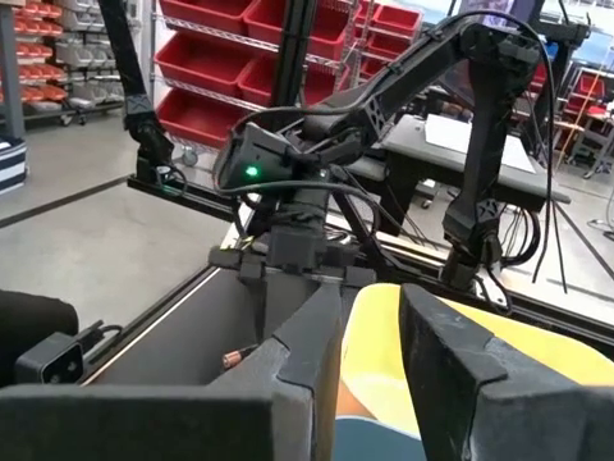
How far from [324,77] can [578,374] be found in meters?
2.363

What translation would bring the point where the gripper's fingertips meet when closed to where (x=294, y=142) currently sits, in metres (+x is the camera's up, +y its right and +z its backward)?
(0.114, -0.027, -0.342)

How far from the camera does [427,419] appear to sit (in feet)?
0.269

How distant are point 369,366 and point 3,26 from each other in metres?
3.420

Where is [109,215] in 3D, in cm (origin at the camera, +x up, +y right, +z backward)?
(9.0, -120.5, -256.6)

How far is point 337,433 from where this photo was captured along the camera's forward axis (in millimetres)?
290

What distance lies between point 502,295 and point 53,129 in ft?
13.273

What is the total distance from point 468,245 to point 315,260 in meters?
0.333

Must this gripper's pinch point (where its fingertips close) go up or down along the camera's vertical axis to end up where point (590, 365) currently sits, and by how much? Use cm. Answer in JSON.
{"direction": "down", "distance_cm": 11.9}

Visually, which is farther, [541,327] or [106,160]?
[106,160]

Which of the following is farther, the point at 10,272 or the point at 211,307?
the point at 10,272

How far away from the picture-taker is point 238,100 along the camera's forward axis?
277.2 centimetres

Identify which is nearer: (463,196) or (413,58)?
(413,58)

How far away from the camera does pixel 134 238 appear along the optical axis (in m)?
2.386

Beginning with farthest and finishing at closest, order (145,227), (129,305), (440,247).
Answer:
(145,227), (129,305), (440,247)

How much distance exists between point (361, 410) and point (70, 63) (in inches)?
176.19

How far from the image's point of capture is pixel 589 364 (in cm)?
41.1

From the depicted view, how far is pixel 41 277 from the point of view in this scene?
195.3 centimetres

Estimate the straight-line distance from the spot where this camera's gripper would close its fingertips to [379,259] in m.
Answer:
0.609

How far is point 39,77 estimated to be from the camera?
365.5 centimetres

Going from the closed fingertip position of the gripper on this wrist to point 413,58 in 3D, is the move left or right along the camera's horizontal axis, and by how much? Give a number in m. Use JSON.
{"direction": "right", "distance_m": 0.111}

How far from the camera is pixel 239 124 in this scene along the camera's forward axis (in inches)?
17.35

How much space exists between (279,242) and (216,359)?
16.1 centimetres

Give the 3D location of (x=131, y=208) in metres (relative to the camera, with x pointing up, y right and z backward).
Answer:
(0.144, -1.128, -2.699)

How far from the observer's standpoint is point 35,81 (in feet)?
11.904

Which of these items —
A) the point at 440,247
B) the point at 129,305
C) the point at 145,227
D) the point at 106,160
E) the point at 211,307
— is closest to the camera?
the point at 211,307

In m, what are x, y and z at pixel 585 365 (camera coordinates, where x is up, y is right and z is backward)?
(-0.139, 0.288, -0.413)
